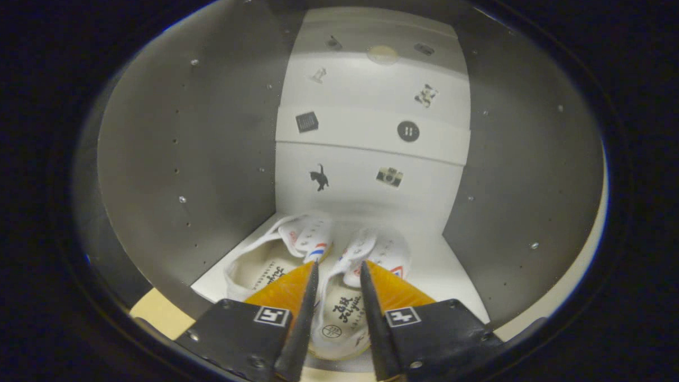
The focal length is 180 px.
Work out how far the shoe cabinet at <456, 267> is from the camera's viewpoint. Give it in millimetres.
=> 225
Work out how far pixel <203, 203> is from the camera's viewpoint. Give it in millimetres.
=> 164
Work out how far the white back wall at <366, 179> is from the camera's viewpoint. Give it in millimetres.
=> 317
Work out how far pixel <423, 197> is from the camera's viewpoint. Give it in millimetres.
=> 314
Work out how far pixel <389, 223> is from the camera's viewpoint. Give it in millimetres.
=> 340
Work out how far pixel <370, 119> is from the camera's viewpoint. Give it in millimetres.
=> 285
